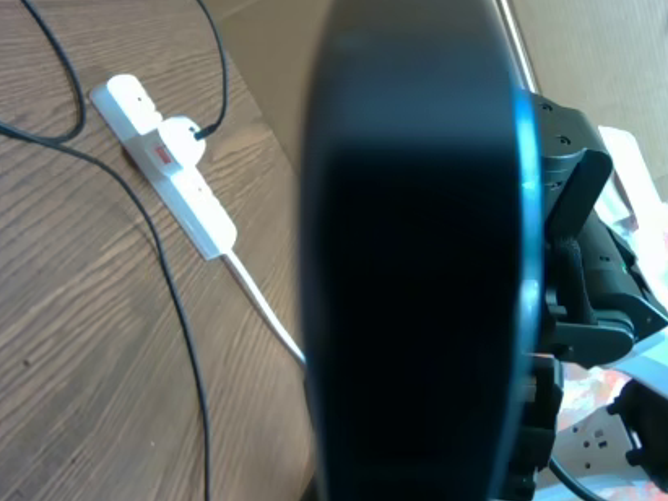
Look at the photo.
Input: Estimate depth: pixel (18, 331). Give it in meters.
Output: It's 0.379 m away.
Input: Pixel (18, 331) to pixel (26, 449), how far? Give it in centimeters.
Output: 7.7 cm
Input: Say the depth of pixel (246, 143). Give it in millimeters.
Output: That's 814 mm.
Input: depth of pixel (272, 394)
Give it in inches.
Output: Roughly 24.4 in from the viewpoint.
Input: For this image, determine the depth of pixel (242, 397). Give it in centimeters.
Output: Its depth is about 57.0 cm.
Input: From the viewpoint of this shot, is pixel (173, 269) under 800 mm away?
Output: yes
